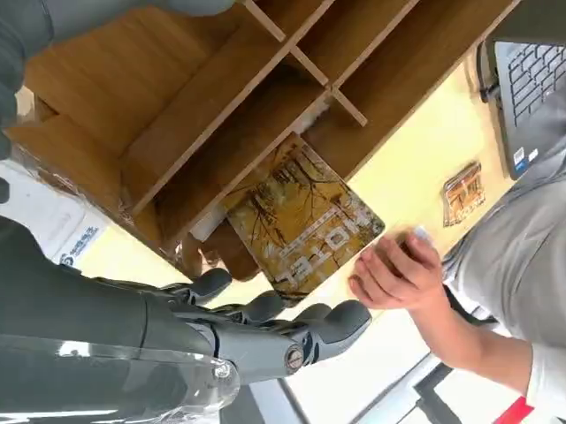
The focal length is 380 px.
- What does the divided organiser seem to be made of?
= It seems to be made of brown wood or a wood-like board.
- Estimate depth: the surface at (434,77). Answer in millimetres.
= 185
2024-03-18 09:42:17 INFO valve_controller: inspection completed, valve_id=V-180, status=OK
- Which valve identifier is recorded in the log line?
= V-180
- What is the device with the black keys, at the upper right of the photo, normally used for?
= It is normally used for typing and other computing tasks.
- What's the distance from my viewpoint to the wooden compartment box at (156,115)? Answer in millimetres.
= 229
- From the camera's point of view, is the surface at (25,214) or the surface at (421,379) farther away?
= surface at (421,379)
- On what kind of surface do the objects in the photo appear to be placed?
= They appear to be on a pale, cream-coloured tabletop.
